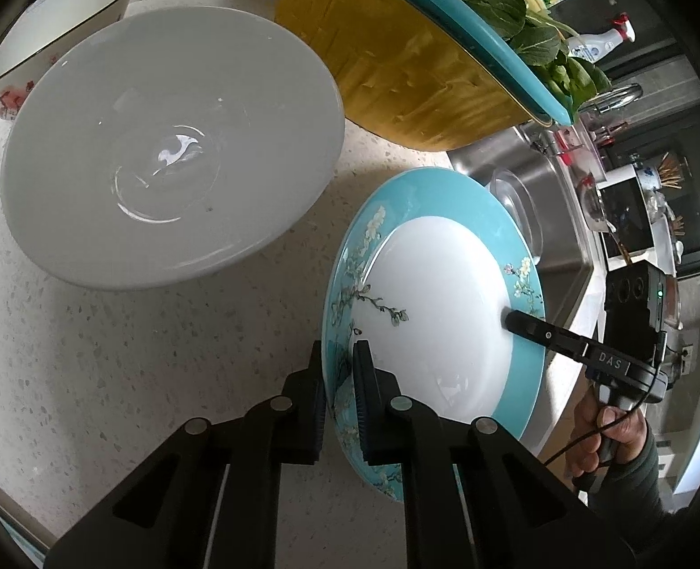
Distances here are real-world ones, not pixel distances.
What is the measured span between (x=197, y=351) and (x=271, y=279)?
0.047 metres

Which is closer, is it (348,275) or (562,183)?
(348,275)

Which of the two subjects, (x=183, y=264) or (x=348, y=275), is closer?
(x=183, y=264)

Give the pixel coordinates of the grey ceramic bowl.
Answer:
[169, 154]

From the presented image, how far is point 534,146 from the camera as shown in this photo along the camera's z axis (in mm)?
489

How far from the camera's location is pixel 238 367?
0.108 meters

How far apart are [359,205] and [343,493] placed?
16.3cm

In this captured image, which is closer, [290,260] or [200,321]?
[200,321]

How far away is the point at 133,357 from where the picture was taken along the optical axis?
0.085 meters

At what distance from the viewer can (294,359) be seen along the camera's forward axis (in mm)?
121

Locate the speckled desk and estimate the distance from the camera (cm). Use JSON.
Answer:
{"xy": [147, 351], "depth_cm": 8.9}

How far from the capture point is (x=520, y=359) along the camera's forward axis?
17.8cm

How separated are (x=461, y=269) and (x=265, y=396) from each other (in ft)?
0.460

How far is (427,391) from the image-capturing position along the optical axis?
14.8cm

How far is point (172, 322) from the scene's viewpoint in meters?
0.097

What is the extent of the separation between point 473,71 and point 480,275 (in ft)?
0.438

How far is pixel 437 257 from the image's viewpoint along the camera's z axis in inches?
6.37

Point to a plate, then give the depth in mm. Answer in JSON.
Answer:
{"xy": [433, 301], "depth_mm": 157}

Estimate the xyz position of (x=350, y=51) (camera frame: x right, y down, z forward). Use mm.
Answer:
(1, -119, 103)

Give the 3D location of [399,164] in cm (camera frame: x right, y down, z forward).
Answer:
(3.4, -8.2, 17.4)
